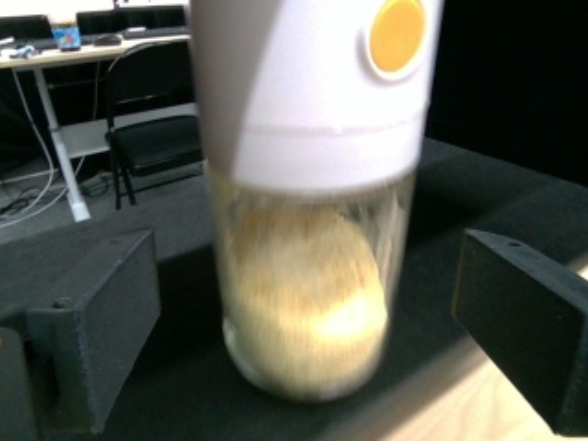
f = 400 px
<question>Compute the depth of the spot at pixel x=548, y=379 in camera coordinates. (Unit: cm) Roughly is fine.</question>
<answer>around 7 cm</answer>
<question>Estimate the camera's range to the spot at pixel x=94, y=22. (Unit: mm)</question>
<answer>around 2214 mm</answer>
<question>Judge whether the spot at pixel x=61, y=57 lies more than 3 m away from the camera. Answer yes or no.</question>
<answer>no</answer>
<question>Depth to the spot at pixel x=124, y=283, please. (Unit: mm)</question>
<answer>around 82 mm</answer>
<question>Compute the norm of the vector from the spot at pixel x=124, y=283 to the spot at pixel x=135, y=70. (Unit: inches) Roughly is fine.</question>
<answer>around 62 in</answer>
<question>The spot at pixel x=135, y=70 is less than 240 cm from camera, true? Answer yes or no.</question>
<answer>yes</answer>
